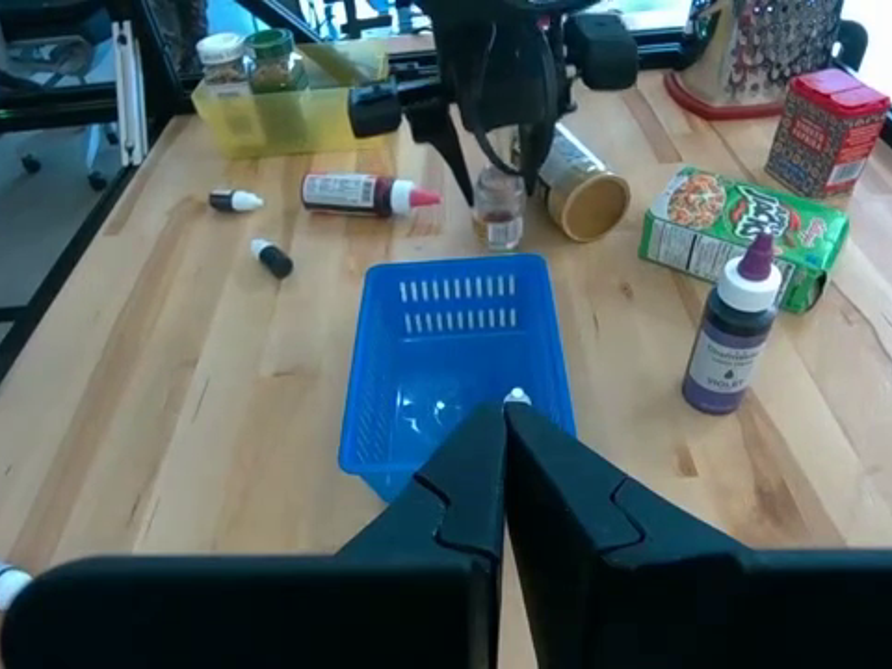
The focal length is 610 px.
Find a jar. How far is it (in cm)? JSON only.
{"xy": [498, 216], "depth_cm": 44.6}
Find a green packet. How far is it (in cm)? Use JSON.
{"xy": [712, 210], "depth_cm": 42.4}
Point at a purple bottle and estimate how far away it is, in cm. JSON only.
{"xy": [742, 313], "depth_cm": 30.1}
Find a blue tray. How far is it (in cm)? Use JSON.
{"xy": [456, 327], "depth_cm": 41.0}
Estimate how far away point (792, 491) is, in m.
0.32
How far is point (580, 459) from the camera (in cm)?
8.0
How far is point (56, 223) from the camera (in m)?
2.16
